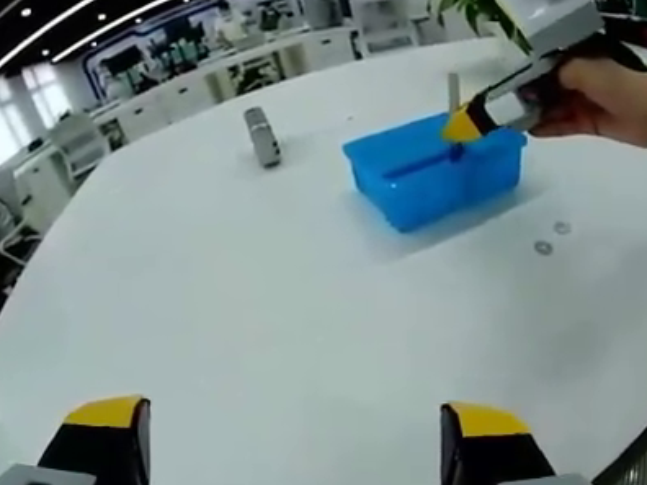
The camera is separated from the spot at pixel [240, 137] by 65.3 cm.
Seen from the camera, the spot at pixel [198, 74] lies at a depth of 229.0 cm.
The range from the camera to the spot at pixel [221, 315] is 28.4 cm.
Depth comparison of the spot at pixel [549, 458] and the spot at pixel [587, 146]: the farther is the spot at pixel [587, 146].
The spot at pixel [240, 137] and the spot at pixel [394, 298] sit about 51.6 cm from each other.
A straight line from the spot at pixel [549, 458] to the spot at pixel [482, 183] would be 25.0 cm long.
